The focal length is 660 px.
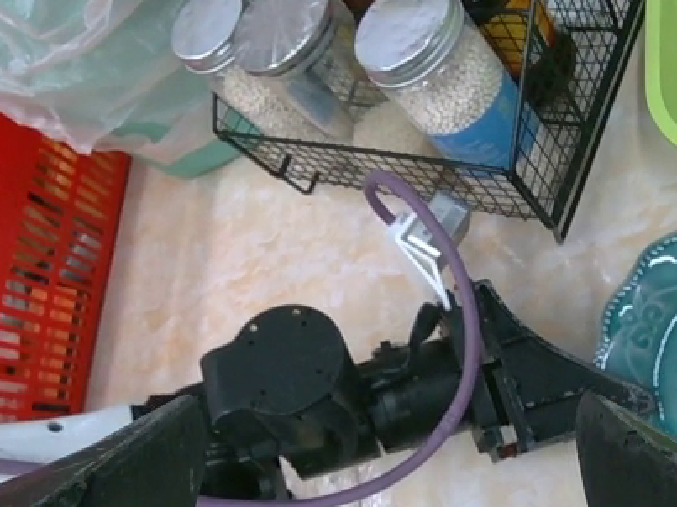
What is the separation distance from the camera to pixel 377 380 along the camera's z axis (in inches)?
13.85

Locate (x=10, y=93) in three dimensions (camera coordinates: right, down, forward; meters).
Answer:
(-0.232, -0.113, 0.507)

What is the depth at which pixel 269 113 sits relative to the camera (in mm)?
480

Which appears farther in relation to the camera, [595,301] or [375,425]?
[595,301]

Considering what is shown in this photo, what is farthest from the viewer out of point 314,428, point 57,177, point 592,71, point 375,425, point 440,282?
point 57,177

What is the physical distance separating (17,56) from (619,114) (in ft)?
1.36

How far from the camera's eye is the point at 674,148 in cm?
42.3

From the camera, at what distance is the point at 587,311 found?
417 mm

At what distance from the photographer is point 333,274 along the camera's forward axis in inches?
21.87

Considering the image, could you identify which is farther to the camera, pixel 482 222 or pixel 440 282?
pixel 482 222

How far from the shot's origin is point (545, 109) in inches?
17.36

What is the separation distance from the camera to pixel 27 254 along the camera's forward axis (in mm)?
653

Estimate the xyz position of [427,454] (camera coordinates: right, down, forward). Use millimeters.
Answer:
(45, 101, 322)

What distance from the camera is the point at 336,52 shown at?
38.9 cm

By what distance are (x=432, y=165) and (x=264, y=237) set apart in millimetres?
258

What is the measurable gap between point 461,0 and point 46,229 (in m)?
0.48

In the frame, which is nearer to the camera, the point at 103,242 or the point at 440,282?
the point at 440,282

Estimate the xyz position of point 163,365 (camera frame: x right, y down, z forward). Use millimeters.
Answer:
(-165, 107, 637)

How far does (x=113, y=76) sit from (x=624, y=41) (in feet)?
1.19

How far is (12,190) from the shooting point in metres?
0.65

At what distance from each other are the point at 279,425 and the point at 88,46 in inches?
12.22

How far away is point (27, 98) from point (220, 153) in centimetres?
18.5

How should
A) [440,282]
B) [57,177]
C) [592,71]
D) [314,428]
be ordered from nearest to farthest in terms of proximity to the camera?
[314,428] → [440,282] → [592,71] → [57,177]
